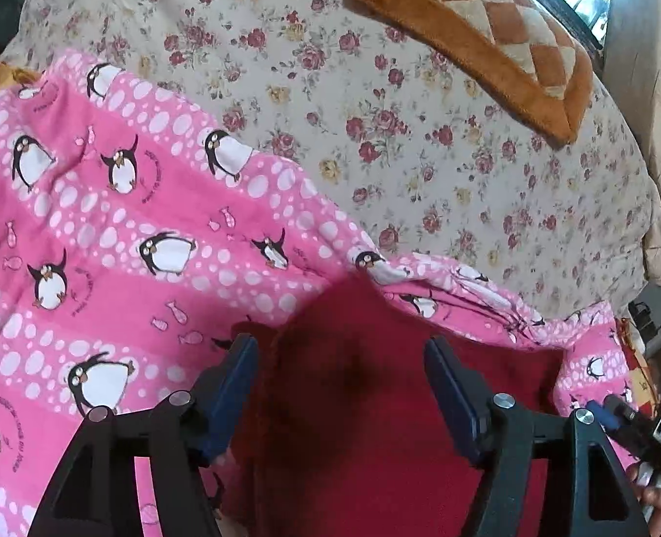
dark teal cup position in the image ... not visible
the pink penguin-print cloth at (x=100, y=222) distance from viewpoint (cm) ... 22.1
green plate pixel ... green plate not found
